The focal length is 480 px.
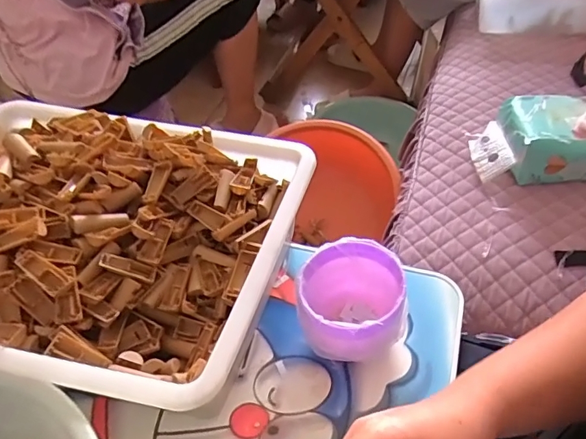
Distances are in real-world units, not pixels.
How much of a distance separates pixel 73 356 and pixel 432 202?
1.821 ft

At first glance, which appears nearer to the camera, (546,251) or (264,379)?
(264,379)

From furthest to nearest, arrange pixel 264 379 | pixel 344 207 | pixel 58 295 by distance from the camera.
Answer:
1. pixel 344 207
2. pixel 264 379
3. pixel 58 295

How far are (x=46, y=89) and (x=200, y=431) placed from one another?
0.99 m

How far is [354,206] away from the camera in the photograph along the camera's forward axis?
41.29 inches

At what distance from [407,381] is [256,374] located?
160 millimetres

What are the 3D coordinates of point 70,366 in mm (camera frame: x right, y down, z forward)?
(-173, 117, 408)

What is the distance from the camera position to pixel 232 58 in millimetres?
1339

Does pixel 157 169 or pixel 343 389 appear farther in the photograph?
pixel 157 169

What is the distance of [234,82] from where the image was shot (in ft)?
4.64

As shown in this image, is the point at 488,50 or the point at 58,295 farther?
the point at 488,50

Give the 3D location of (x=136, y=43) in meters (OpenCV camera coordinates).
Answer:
(-0.355, -0.407, 1.198)

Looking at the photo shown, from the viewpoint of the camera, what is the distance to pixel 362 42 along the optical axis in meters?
1.45

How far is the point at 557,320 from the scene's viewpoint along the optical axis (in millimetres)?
368

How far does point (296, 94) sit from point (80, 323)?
1448 mm

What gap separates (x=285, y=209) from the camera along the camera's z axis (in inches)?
19.81

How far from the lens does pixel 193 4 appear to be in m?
1.20

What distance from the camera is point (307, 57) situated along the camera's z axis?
1.64 meters

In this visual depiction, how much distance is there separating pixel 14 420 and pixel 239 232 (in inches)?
10.04

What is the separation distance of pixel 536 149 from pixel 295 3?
1634 mm

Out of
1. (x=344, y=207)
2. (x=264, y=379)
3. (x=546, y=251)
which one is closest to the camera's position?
(x=264, y=379)

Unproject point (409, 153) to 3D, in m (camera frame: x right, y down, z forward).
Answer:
(0.226, -0.128, 0.916)

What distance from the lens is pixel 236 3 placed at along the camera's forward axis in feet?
3.93
